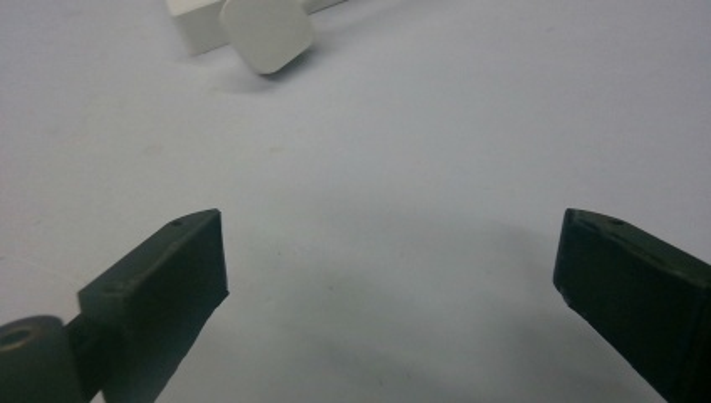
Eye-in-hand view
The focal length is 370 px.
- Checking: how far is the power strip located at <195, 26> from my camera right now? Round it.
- approximately 20 cm
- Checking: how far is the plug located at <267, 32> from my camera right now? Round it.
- approximately 17 cm
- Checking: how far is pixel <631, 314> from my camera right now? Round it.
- approximately 7 cm
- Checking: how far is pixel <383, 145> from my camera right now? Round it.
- approximately 16 cm
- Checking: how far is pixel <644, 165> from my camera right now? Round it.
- approximately 14 cm
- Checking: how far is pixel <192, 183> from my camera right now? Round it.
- approximately 15 cm
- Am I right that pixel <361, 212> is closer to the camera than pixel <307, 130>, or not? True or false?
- true
